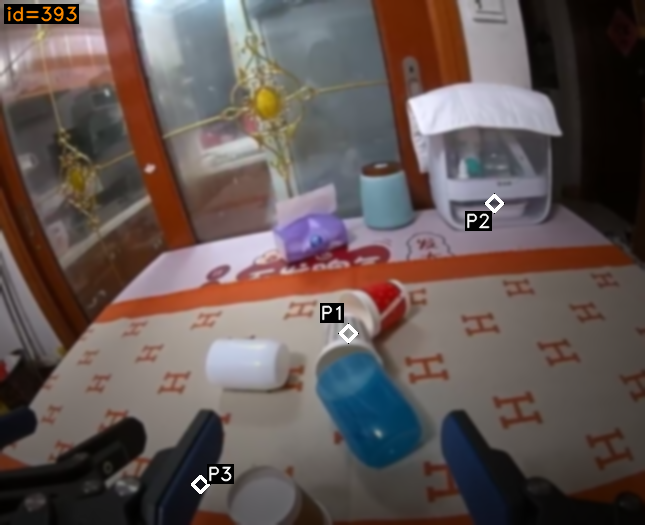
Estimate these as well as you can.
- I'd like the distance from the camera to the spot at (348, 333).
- 0.375 m
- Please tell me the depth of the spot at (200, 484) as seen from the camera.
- 0.087 m
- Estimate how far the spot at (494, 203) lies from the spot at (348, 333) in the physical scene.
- 0.479 m
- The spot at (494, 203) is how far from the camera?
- 0.658 m
